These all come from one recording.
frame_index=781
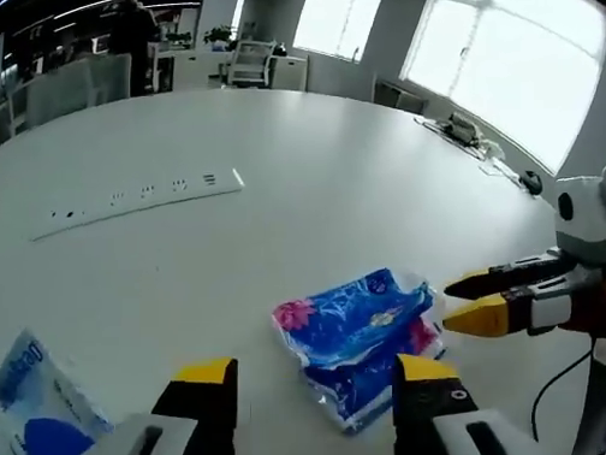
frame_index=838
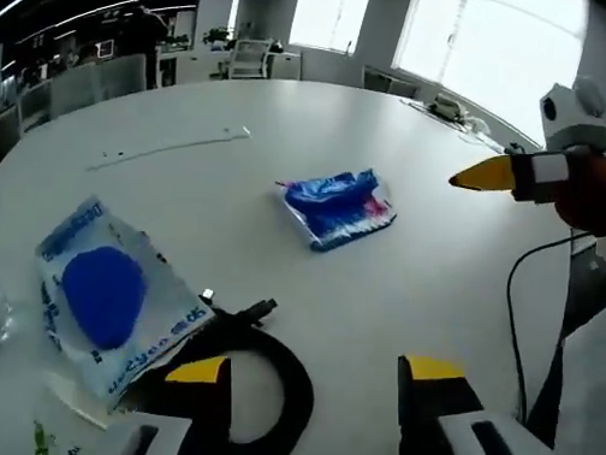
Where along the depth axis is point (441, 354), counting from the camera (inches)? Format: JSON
{"value_in": 6.9}

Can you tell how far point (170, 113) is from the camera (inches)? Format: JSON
{"value_in": 19.5}

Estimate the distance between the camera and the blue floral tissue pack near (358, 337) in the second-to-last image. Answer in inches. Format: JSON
{"value_in": 6.7}

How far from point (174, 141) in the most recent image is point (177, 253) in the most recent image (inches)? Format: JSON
{"value_in": 10.5}

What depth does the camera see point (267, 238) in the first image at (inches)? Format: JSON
{"value_in": 10.2}

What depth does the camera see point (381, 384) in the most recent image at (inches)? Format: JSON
{"value_in": 6.0}

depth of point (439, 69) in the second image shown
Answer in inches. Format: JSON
{"value_in": 72.2}

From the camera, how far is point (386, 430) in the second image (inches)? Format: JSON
{"value_in": 4.9}

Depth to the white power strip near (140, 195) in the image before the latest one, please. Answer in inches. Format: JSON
{"value_in": 10.5}

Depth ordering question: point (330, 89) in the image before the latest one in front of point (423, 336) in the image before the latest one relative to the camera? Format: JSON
{"value": false}

